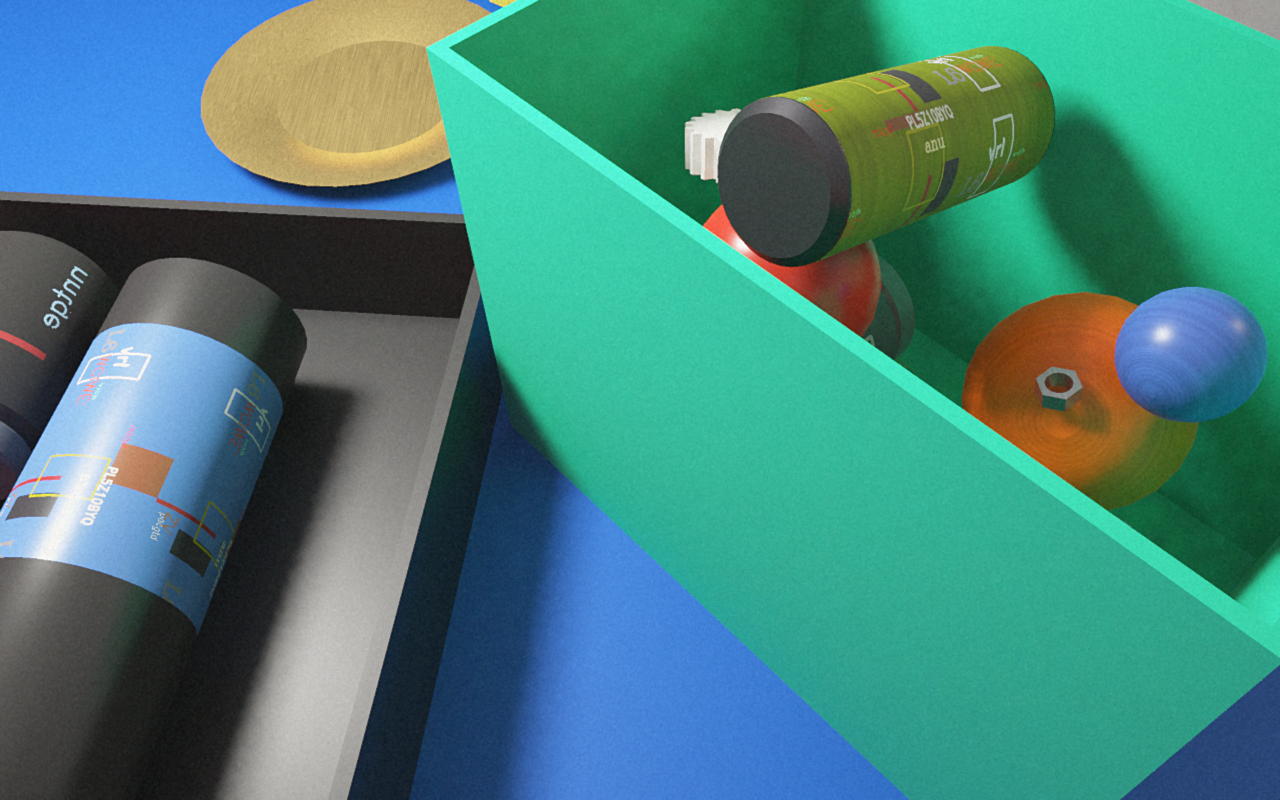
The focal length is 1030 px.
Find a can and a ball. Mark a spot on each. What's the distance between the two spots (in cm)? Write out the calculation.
Can: at (880, 151), depth: about 31.2 cm
Ball: at (1191, 354), depth: about 30.8 cm
Offset in the image plane: about 11.1 cm
Depth offset = 31.2 - 30.8 = 0.4 cm
Total distance = sqrt(offset in the image plane^2 + depth offset^2) = sqrt(11.1^2 + 0.4^2) = 11.1 cm
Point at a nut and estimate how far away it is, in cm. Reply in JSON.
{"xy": [1058, 380], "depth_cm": 35.0}
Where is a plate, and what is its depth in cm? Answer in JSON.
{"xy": [335, 91], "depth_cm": 68.8}
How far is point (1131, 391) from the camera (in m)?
0.328
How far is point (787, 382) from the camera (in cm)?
29.6
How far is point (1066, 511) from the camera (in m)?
0.236
